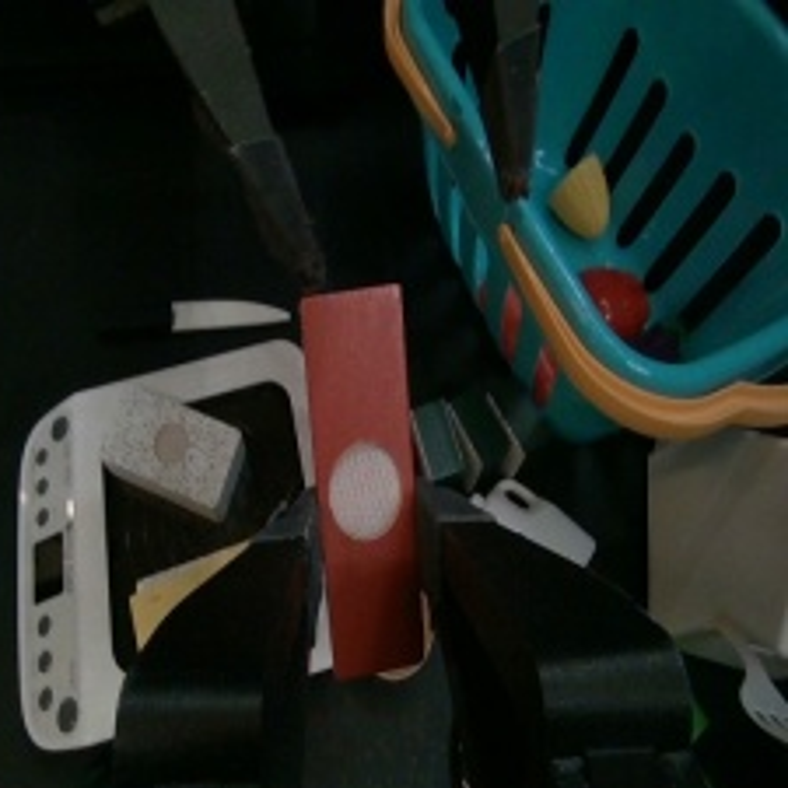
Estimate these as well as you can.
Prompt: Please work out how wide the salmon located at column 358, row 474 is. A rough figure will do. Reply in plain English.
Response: Side to side, the width of the salmon located at column 358, row 474 is about 1 inch.

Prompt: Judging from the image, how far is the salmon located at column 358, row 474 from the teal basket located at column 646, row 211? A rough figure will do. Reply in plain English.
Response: A string stretched from the salmon located at column 358, row 474 to the teal basket located at column 646, row 211 would measure 13 inches.

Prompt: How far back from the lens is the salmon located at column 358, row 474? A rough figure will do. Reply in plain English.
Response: In camera coordinates, the salmon located at column 358, row 474 has a depth of 5 inches.

